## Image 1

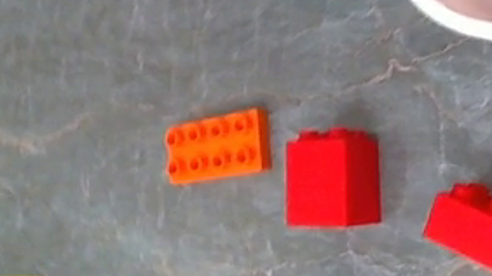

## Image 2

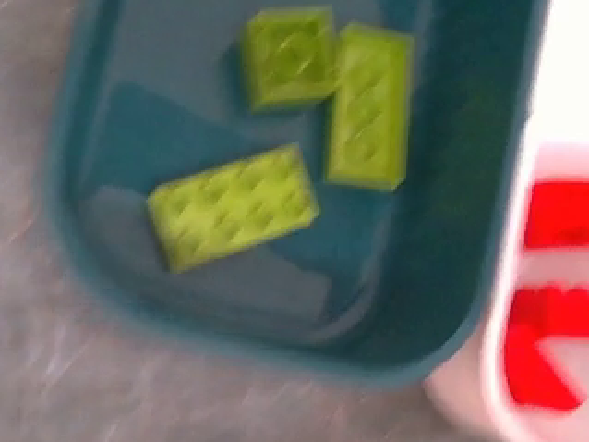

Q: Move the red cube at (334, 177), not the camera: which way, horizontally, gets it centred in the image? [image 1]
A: left
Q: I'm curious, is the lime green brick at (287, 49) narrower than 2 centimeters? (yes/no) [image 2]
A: No.
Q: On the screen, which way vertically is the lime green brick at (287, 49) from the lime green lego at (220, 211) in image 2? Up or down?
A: up
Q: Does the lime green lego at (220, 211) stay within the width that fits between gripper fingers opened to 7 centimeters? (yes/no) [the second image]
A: Yes.
